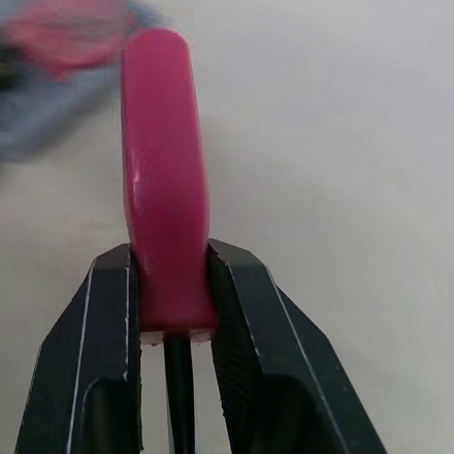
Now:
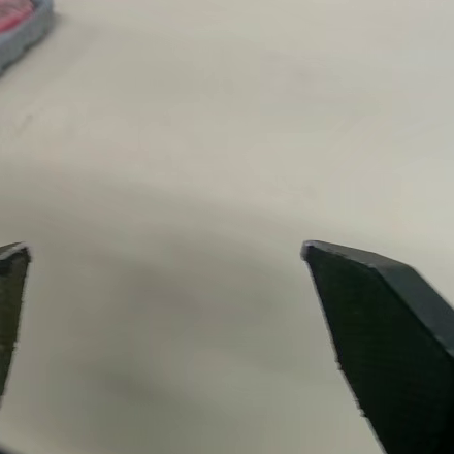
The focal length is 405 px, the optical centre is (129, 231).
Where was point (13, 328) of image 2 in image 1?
on the gripper
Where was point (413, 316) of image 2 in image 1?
on the gripper
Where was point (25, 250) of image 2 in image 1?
on the gripper
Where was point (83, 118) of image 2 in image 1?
hidden
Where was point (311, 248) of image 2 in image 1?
on the gripper
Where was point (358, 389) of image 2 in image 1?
on the gripper
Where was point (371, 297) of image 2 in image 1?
on the gripper
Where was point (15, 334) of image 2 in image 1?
on the gripper
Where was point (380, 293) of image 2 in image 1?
on the gripper
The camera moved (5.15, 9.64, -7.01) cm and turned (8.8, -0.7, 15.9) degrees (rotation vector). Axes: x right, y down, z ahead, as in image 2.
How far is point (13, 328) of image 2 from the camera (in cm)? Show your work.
Same point in image 1: it moves with the camera, so can't triangulate
Estimated depth ≈ 8.6 cm
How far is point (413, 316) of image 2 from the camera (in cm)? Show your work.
Same point in image 1: it moves with the camera, so can't triangulate
Estimated depth ≈ 6.2 cm
